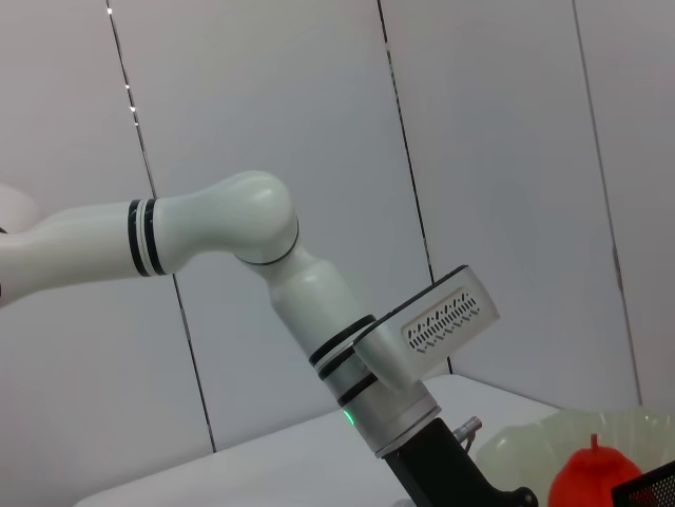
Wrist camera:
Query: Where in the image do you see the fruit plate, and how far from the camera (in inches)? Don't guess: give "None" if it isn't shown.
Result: (527, 449), 25.5 in
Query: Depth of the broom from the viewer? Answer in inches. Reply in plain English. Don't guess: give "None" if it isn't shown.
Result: None
